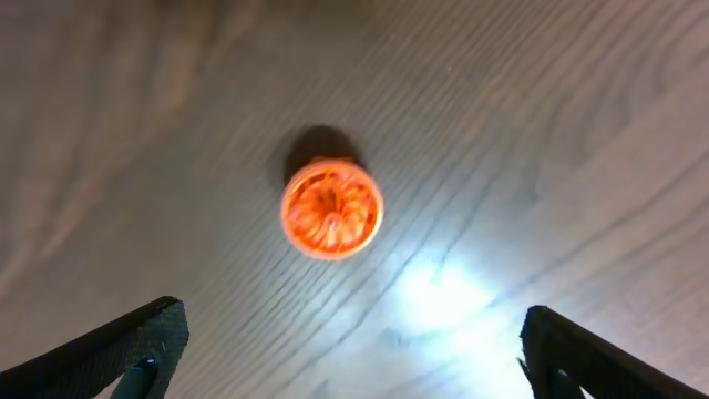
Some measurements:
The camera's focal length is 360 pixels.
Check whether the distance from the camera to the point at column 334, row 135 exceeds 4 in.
Yes.
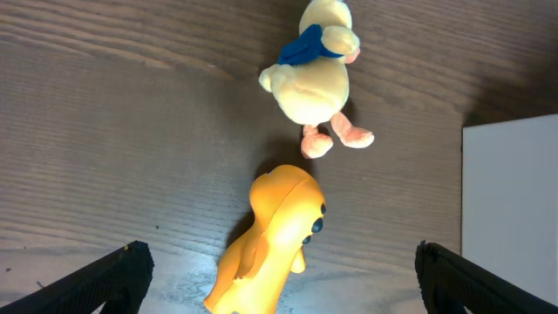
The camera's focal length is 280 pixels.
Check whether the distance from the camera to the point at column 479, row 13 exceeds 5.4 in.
Yes.
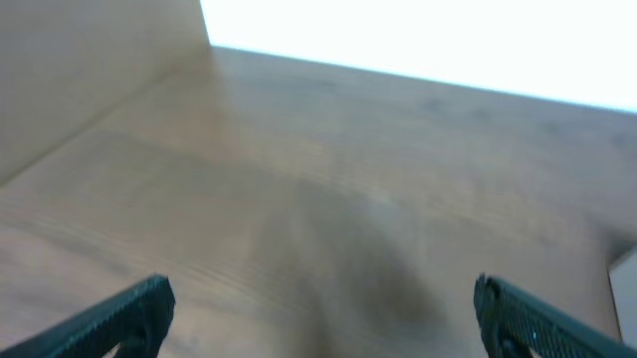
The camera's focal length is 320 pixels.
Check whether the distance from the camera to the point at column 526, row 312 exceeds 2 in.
Yes.
